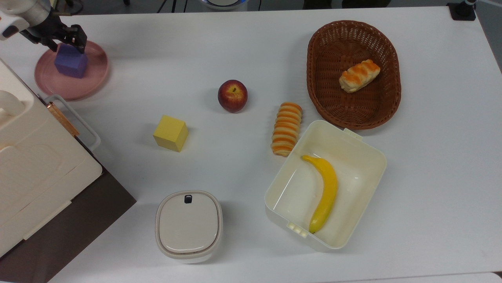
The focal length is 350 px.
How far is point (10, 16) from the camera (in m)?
0.692
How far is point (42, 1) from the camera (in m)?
0.711
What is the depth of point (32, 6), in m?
0.690
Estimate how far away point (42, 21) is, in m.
0.747
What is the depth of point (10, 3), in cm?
66.1
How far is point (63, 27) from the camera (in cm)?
81.0
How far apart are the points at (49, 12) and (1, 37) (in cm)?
10.8
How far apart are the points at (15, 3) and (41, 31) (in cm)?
10.0
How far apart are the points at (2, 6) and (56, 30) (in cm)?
12.6
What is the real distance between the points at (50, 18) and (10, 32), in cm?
8.4
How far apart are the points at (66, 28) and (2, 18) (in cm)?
13.5
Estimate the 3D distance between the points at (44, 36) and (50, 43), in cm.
10.9
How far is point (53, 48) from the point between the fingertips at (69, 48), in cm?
3.5
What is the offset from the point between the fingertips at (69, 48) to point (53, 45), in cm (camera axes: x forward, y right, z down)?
-1.5, -3.3, -0.4
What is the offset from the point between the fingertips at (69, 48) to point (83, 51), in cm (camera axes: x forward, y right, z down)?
-0.4, 3.9, 0.8
